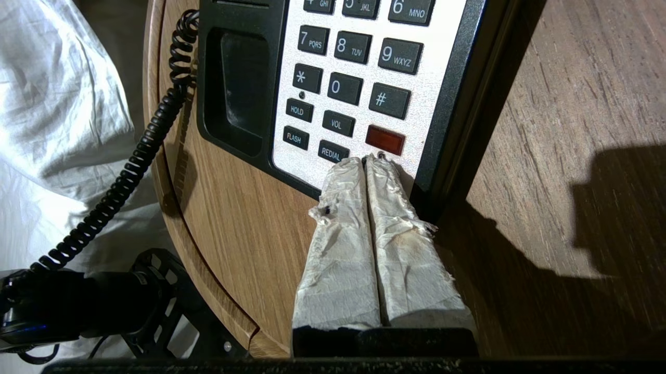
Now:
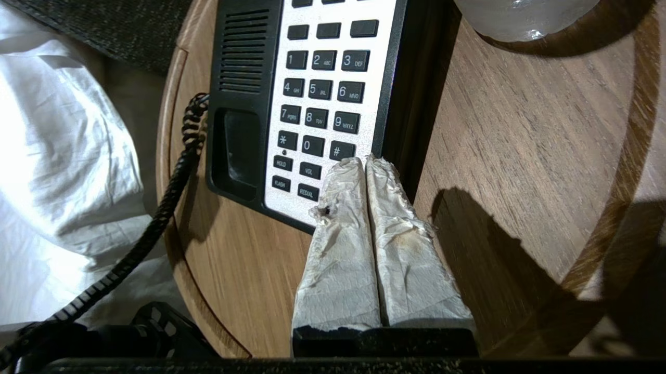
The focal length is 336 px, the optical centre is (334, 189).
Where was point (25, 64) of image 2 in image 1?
out of view
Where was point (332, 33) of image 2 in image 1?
out of view
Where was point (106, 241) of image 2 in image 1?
[98, 184]
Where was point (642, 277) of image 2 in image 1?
out of view
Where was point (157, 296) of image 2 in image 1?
[158, 242]
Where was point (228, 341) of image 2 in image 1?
[231, 308]
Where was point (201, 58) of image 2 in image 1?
out of view
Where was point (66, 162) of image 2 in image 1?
[42, 94]
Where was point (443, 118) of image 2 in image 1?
[549, 38]
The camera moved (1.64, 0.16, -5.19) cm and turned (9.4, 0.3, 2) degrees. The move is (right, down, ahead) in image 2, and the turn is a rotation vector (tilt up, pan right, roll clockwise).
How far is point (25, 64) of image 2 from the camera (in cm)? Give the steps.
Match in image 1: out of view, so can't triangulate
Estimated depth ≈ 40.9 cm
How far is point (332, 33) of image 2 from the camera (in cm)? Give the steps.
Match in image 1: out of view, so can't triangulate
Estimated depth ≈ 16.6 cm
